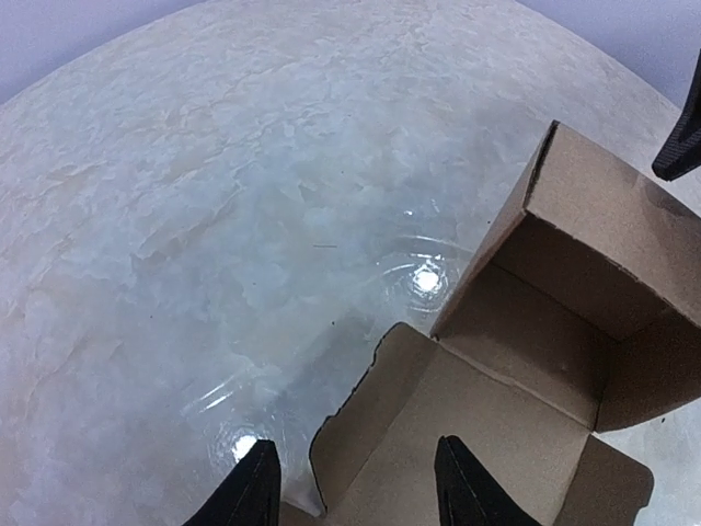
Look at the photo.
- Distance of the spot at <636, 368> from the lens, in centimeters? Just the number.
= 15.4
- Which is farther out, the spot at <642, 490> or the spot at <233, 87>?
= spot at <233, 87>
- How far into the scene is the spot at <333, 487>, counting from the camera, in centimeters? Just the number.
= 14.3
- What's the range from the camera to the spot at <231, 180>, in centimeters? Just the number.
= 23.4
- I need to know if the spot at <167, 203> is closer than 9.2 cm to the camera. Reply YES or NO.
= NO
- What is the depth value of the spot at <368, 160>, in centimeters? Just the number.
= 25.2
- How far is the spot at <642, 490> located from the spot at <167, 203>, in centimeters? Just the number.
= 29.8
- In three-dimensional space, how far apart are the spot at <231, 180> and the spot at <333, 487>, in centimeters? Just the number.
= 18.5
